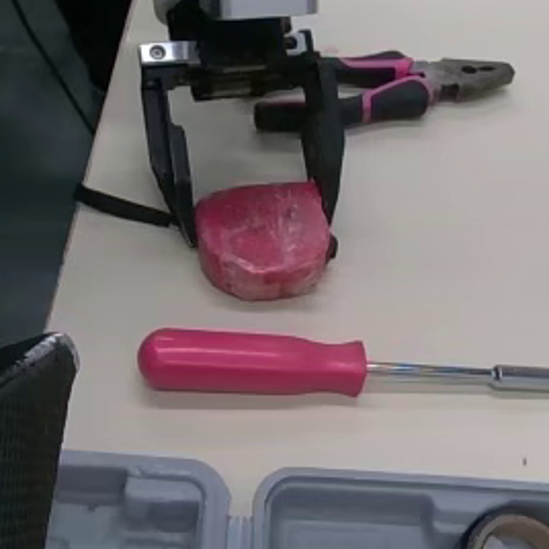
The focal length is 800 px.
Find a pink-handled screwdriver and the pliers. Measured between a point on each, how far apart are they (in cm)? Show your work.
Pink-handled screwdriver: at (177, 359), depth: about 29.7 cm
Pliers: at (400, 82), depth: about 42.7 cm
Offset in the image plane: about 17.2 cm
Depth offset = 42.7 - 29.7 = 13.0 cm
Distance = sqrt(offset in the image plane^2 + depth offset^2) = sqrt(17.2^2 + 13.0^2) = 21.6 cm
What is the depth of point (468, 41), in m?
0.48
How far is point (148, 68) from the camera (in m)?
0.35
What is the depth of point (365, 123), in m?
0.42
